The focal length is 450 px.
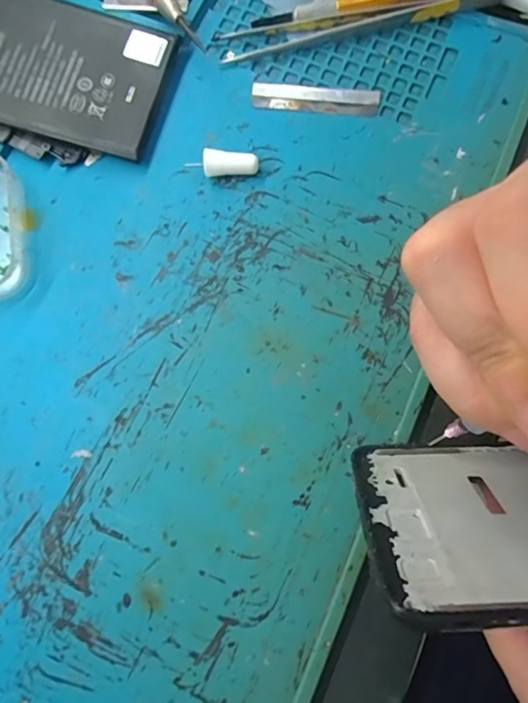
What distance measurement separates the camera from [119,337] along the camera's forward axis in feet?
0.627

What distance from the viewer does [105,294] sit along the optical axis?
196 mm

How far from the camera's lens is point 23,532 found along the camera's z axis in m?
0.178

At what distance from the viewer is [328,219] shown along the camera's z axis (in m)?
0.194

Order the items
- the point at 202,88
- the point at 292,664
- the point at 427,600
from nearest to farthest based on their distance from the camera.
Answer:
the point at 427,600, the point at 292,664, the point at 202,88

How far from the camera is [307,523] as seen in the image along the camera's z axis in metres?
0.169

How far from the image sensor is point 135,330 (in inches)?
7.53

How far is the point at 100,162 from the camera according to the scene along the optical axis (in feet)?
0.684

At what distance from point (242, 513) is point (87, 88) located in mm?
191

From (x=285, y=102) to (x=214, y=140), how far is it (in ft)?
0.121

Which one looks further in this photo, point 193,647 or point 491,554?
point 193,647

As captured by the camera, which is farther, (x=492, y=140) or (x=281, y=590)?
(x=492, y=140)

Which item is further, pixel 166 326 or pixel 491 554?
pixel 166 326

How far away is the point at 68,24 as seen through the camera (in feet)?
0.685

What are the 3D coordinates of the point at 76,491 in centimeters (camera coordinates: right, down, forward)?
(-7.1, 5.4, 18.0)

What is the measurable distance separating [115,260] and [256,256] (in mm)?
60

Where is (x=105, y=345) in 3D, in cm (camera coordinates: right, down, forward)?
(-6.4, -0.2, 19.1)

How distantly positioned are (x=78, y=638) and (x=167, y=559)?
4.0 centimetres

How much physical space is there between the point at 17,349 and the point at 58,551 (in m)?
0.081

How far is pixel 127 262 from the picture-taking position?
198 mm

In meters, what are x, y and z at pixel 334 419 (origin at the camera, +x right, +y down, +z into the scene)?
(0.028, 0.027, 0.176)

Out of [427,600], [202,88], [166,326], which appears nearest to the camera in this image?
[427,600]

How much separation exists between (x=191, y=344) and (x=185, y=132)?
9.8 centimetres
